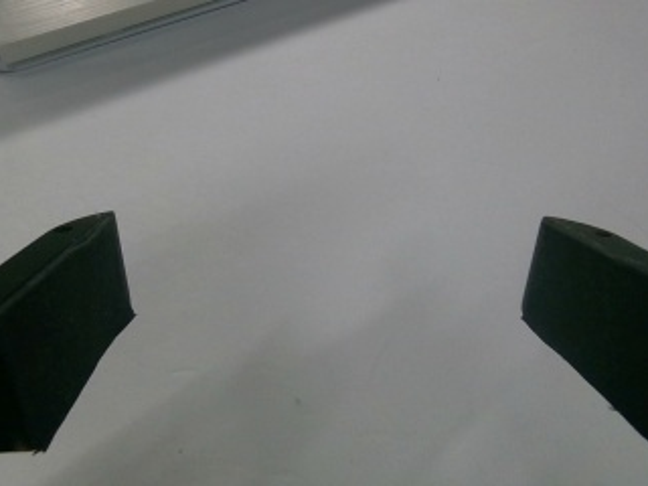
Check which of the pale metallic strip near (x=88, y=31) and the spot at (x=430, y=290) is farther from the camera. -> My answer is the pale metallic strip near (x=88, y=31).
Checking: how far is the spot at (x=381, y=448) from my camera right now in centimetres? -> 12.6 cm from the camera.
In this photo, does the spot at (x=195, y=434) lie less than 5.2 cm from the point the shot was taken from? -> No
